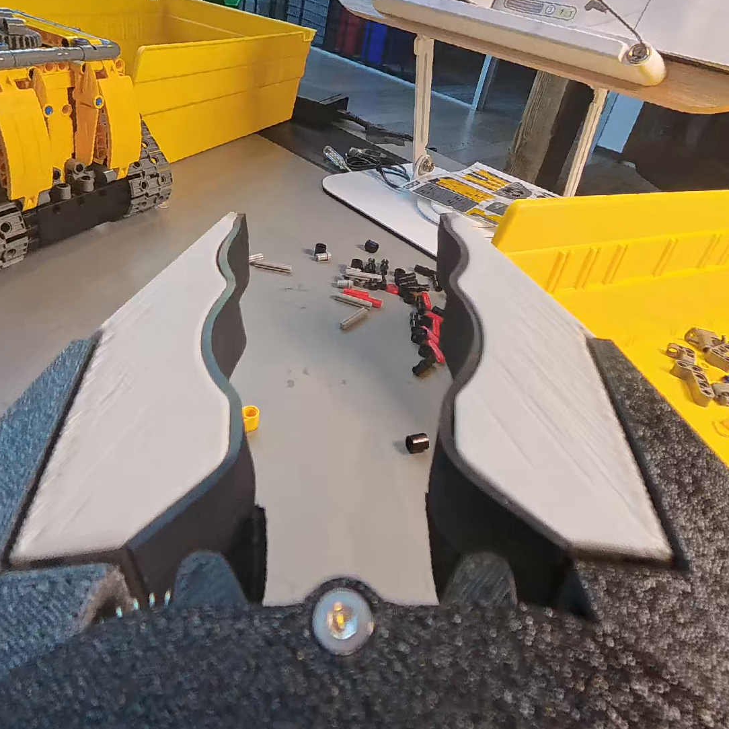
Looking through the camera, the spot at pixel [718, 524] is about 2.7 in away.
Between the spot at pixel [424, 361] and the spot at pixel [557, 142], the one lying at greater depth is the spot at pixel [557, 142].
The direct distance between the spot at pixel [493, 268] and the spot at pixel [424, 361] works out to 7.4 in.
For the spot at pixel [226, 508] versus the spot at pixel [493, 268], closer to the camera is the spot at pixel [226, 508].
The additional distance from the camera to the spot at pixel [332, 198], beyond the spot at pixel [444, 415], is 14.6 in.
